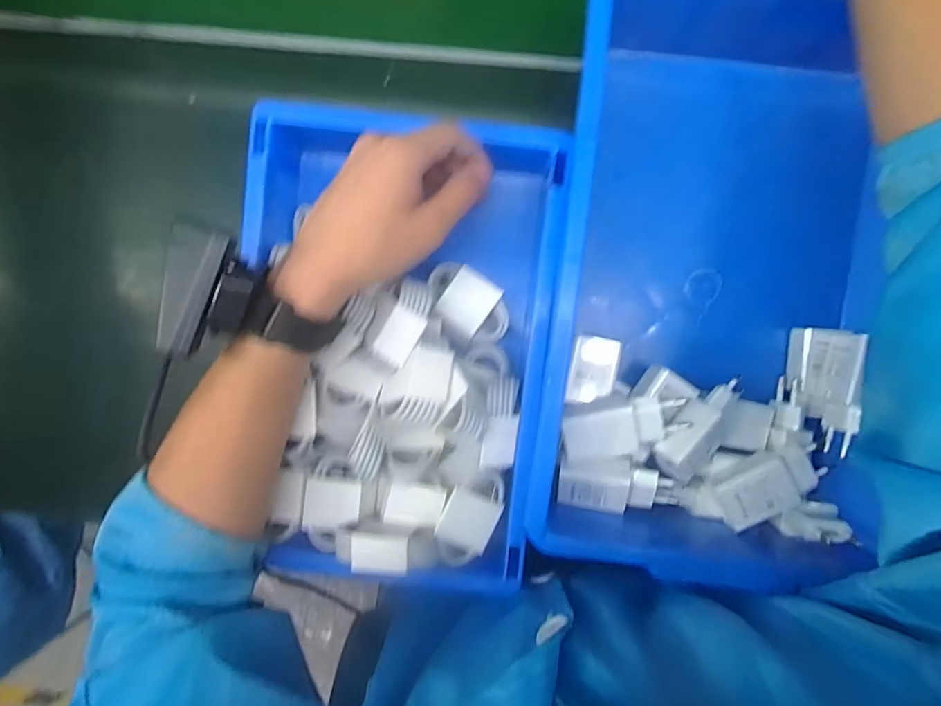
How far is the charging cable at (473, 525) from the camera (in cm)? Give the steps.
Opposite edges: (494, 474), (456, 566)
Real size: about 6.8 cm
Apparent size = sqrt((494 - 456)^2 + (566 - 474)^2) = 100 px
Focal length: about 510 px
Distance from the camera = focal length * real size / apparent size = 510 * 6.8 / 100 = 34.7 cm
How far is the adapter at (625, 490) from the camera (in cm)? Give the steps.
Opposite edges: (557, 486), (680, 487)
Real size: about 8.5 cm
Apparent size = sqrt((680 - 557)^2 + (487 - 486)^2) = 123 px
Distance from the camera = focal length * real size / apparent size = 510 * 8.5 / 123 = 35.2 cm
